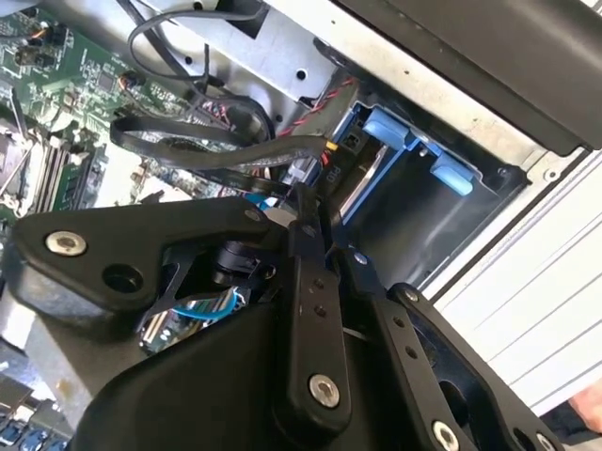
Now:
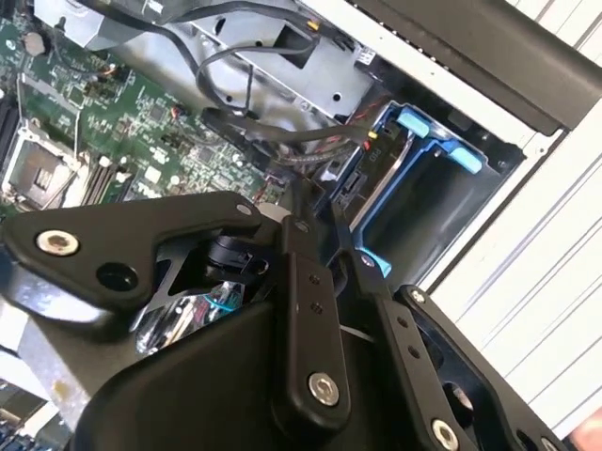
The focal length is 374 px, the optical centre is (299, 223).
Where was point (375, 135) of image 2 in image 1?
[336, 147]
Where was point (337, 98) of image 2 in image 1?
[301, 75]
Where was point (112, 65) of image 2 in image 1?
[43, 23]
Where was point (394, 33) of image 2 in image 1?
[352, 14]
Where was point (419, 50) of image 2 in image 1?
[389, 39]
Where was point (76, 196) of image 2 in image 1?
[34, 178]
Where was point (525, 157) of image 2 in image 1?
[529, 182]
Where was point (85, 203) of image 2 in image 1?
[46, 186]
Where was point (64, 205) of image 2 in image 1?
[24, 186]
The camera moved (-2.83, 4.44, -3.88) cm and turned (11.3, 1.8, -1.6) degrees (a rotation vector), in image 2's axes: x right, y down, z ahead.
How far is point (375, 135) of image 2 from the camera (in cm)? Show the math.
In image 1: (336, 147)
Lens distortion: small
Without the rotation = (336, 147) rotated by (-11.3, -1.8, 1.6) degrees = (325, 223)
Parallax in y = 223 - 135 = 88 px
Pixels from centre = 223 - 223 = 0 px
Depth = (focal length * move down - pixels from centre * move ahead) / parallax = (374 * 4.44 - 0 * (-3.88)) / 88 = (1660.56 - 0) / 88 = 1660.56 / 88 = 18.9 cm
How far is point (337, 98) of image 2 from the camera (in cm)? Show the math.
In image 1: (301, 75)
Lens distortion: small
Without the rotation = (301, 75) rotated by (-11.3, -1.8, 1.6) degrees = (292, 155)
Parallax in y = 155 - 98 = 57 px
Pixels from centre = 155 - 223 = -68 px
Depth = (focal length * move down - pixels from centre * move ahead) / parallax = (374 * 4.44 - (-68) * (-3.88)) / 57 = (1660.56 - 263.84) / 57 = 1396.72 / 57 = 24.5 cm
